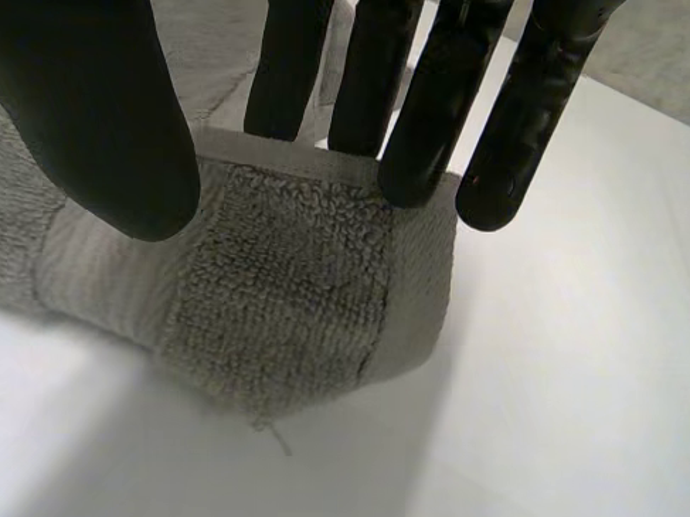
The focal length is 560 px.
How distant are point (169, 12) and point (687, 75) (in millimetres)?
516

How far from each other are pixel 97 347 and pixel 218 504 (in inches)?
2.10

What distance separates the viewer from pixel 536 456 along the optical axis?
18.5cm

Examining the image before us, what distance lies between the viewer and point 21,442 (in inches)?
4.99

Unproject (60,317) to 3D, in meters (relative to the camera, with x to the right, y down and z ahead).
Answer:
(-0.079, 0.017, 0.152)

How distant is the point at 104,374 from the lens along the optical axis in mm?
146

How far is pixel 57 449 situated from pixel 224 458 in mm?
40

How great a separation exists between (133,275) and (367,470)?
3.26 inches

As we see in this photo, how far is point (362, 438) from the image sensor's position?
0.164 meters

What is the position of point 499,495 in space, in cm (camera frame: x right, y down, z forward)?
(4.5, 6.9, 16.9)

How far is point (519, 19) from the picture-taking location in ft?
1.910

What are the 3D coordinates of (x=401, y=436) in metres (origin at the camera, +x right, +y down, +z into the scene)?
(0.016, 0.052, 0.169)

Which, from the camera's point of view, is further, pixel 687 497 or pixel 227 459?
pixel 687 497

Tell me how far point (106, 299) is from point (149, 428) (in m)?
0.035

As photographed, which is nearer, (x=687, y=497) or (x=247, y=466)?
(x=247, y=466)

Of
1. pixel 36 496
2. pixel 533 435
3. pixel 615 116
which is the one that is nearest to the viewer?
pixel 36 496

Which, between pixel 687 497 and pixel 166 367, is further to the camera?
pixel 687 497

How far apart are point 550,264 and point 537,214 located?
0.130ft

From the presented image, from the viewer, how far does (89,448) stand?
0.433 feet

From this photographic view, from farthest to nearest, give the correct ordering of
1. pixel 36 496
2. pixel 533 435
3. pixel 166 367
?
1. pixel 533 435
2. pixel 166 367
3. pixel 36 496

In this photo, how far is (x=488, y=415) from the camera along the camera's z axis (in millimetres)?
188

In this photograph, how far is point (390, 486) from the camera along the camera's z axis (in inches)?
6.17

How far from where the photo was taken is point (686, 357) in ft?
0.847
